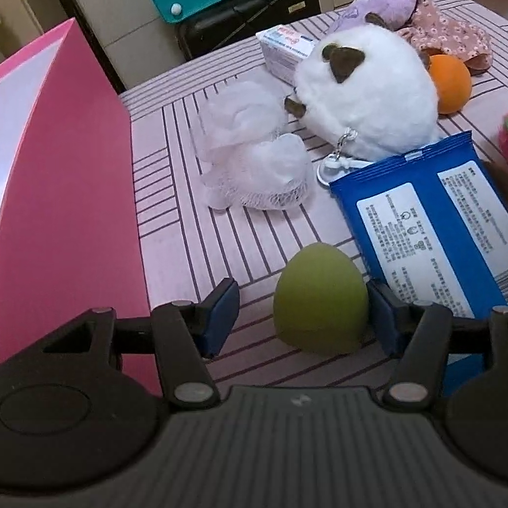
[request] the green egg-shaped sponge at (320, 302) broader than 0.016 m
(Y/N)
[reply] Y
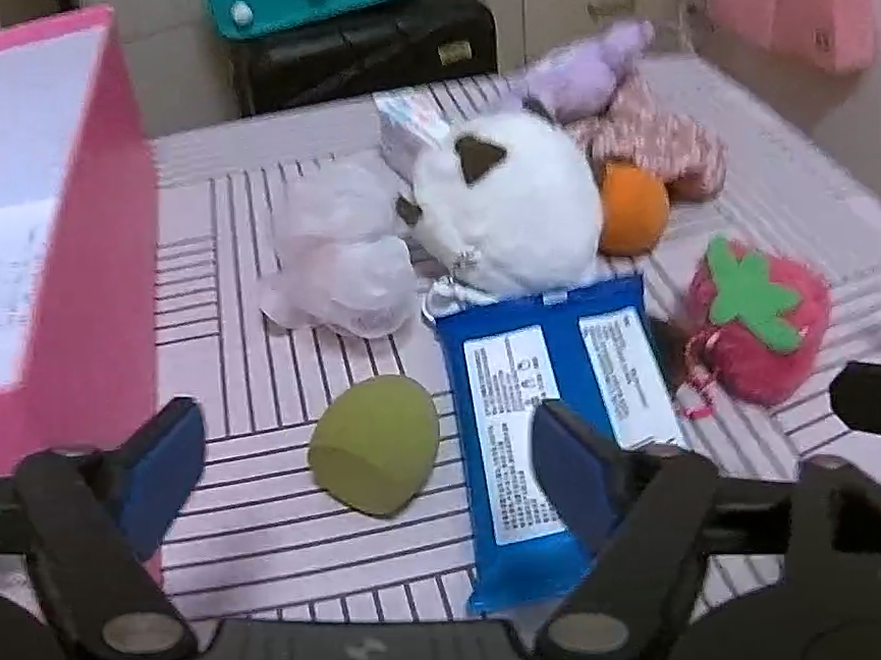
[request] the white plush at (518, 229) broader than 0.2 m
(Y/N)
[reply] N
